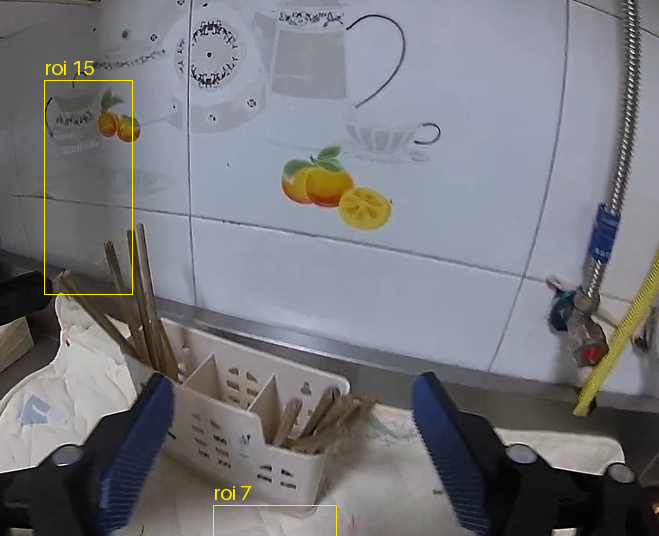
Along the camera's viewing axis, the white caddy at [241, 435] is 0.272 metres out.
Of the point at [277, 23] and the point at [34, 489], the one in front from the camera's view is the point at [34, 489].
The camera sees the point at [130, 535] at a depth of 0.257 metres.
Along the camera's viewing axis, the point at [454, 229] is 0.320 metres out.
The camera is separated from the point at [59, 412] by 0.356 metres.
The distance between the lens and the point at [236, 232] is 0.372 metres.
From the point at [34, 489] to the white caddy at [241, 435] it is 0.233 metres.
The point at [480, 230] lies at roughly 0.314 metres from the camera.
